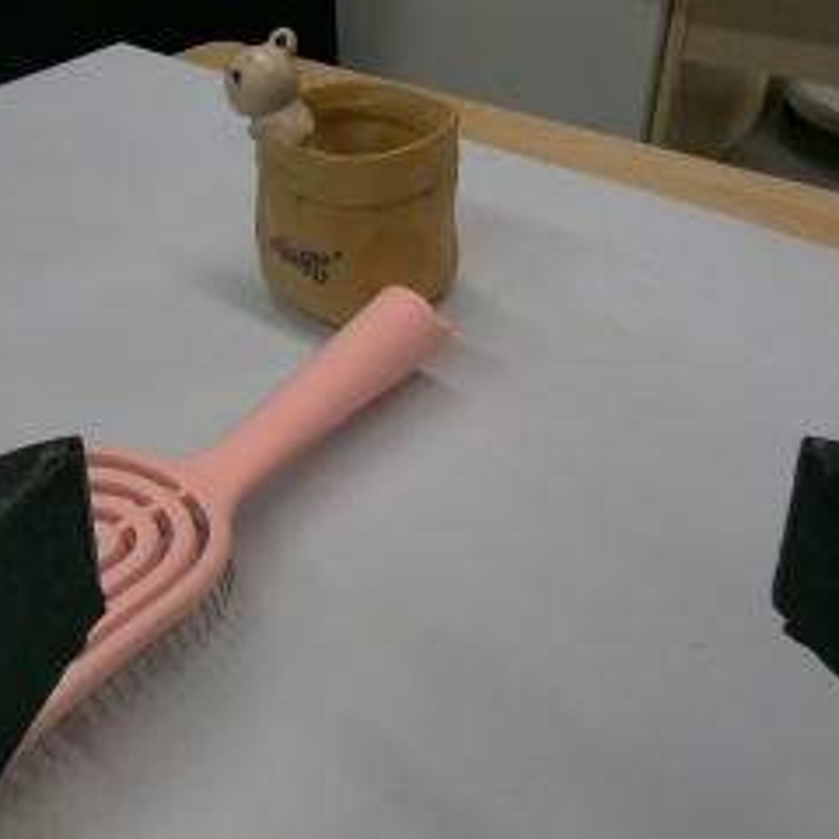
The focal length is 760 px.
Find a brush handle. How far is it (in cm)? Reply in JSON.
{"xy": [396, 333], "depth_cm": 25.7}
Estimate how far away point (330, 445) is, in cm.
26.3
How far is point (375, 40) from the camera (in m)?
1.553
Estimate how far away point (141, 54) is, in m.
0.602
